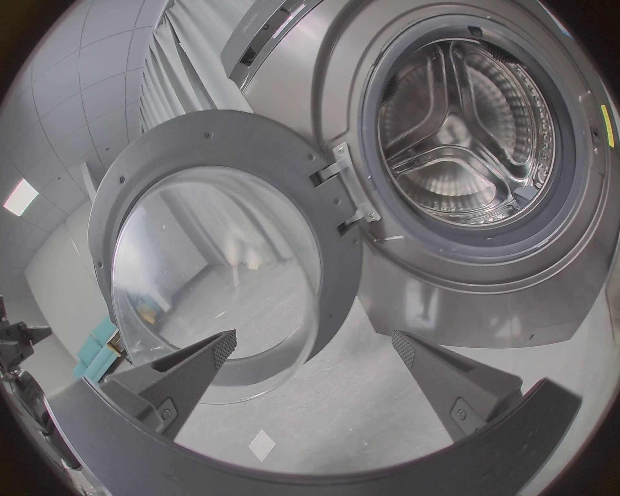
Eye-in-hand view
farther item, pixel x=356, y=325 vs pixel x=345, y=192: Pixel x=356, y=325
pixel x=420, y=262 distance to camera: 25 cm
pixel x=339, y=391 depth value: 39 cm
lens-to-pixel x=454, y=151 distance: 31 cm
depth at pixel x=328, y=141: 23 cm
